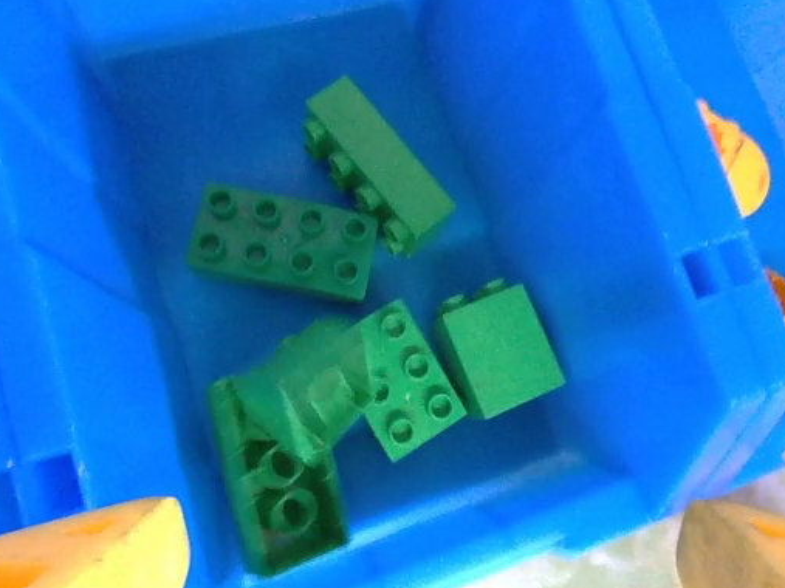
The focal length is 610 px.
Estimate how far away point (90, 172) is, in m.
0.179
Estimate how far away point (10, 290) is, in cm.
11.9
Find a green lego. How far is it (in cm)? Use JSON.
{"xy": [373, 166], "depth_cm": 21.6}
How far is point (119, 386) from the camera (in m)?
0.149
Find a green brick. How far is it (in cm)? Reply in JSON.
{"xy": [260, 239], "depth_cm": 21.4}
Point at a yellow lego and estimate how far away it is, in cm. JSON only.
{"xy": [742, 158], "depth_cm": 23.9}
